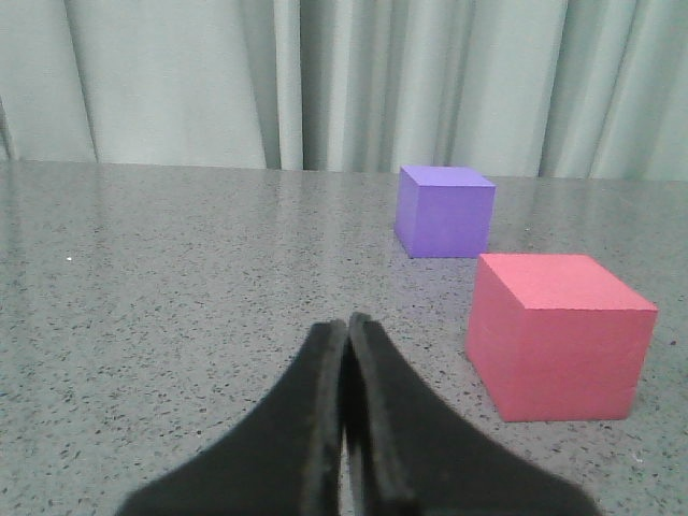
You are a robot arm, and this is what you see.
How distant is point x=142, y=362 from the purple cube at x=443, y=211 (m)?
About 0.237 meters
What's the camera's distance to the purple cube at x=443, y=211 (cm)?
About 40.1 centimeters
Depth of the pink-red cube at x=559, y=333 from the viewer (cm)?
About 22.7 centimeters
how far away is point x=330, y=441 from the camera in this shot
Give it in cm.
About 7.7 centimeters
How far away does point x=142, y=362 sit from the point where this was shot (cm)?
About 26.9 centimeters
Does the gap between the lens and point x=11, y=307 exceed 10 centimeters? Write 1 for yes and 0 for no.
1
